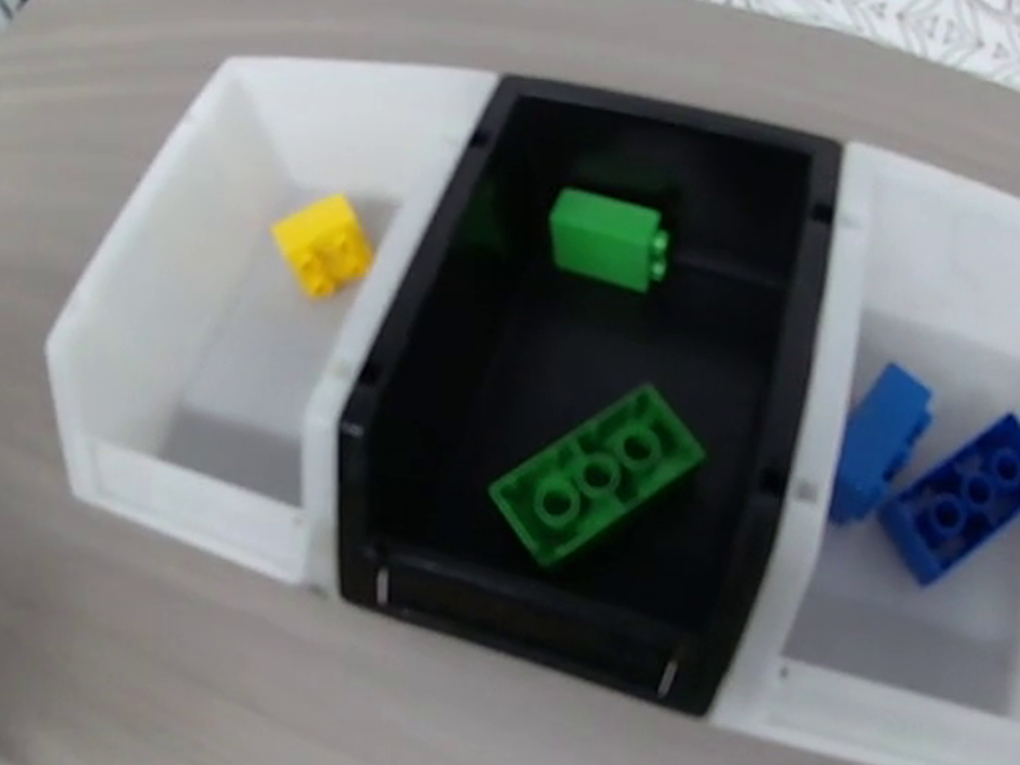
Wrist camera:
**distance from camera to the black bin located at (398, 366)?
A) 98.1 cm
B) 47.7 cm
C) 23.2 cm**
C

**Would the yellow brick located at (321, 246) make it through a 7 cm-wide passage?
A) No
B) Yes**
B

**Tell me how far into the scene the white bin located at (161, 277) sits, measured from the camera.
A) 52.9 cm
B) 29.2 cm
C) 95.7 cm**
B

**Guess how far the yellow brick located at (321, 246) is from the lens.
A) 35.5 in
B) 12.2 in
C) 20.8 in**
B

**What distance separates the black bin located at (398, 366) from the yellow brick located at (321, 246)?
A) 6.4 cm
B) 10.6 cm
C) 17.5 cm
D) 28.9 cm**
B

